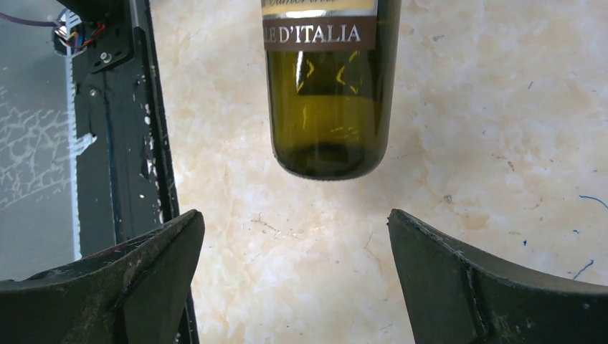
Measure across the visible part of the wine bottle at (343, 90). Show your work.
True size ~ 6.7 cm
Endpoints: (268, 90), (392, 90)
Size in pixels = 392 - 268 = 124 px
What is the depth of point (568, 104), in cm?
25.0
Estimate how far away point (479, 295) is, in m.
0.075
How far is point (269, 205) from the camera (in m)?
0.311
